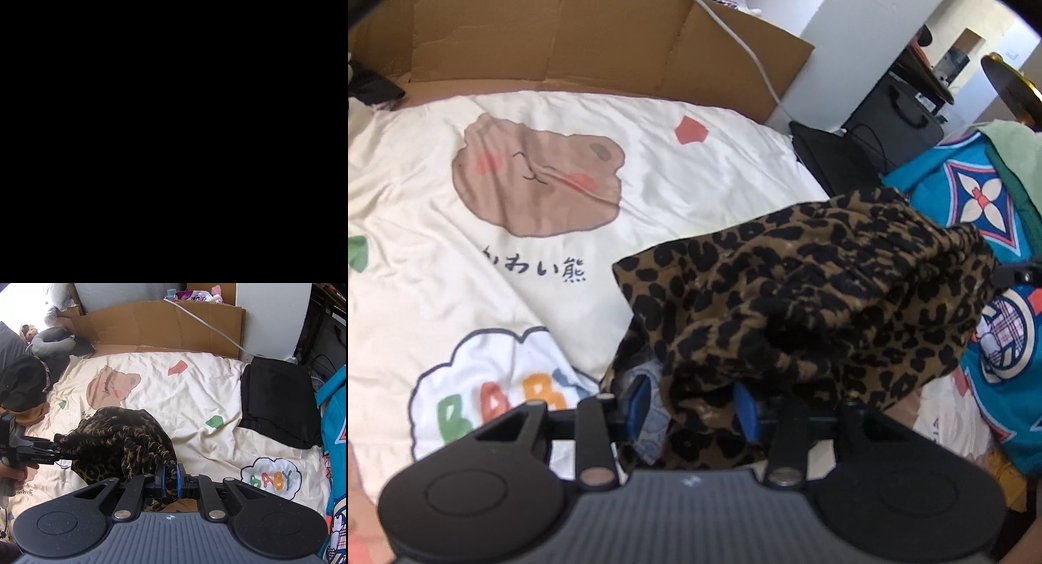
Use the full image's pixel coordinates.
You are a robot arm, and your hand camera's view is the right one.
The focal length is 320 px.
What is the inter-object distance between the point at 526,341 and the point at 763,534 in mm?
203

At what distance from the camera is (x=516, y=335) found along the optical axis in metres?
0.198

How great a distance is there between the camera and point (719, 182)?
1.272 ft

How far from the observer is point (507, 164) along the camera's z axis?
0.874ft

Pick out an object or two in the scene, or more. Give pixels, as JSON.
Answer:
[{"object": "garment", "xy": [816, 300]}]

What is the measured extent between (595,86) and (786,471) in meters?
0.599

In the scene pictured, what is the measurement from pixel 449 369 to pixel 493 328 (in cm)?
4.6

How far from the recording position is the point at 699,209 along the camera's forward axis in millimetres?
345

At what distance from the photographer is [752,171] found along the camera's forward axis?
1.422 ft

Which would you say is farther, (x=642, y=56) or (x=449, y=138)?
(x=642, y=56)

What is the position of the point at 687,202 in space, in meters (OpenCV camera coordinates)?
(-0.005, -0.110, 0.343)

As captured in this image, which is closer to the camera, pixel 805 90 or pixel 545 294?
pixel 545 294

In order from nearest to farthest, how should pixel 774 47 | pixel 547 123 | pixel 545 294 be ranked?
pixel 545 294 → pixel 547 123 → pixel 774 47

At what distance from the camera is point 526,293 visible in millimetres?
222

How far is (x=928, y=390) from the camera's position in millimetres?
350

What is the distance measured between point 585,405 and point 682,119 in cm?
47.3

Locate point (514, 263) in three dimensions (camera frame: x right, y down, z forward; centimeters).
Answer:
(-14.5, -3.1, 22.9)

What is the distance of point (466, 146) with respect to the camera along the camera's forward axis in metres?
0.256
